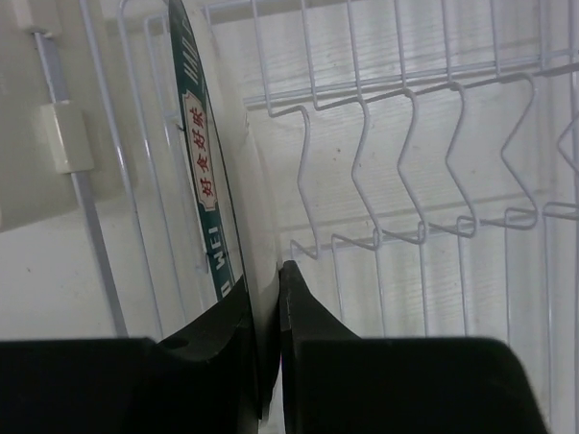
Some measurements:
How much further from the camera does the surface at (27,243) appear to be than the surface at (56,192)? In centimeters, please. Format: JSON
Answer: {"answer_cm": 13.0}
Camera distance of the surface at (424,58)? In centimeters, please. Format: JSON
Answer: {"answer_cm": 26.2}
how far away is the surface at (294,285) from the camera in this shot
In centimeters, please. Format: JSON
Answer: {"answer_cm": 11.3}
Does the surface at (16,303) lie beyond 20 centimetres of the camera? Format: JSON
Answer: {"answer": true}
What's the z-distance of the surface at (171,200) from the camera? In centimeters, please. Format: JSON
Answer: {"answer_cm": 28.6}
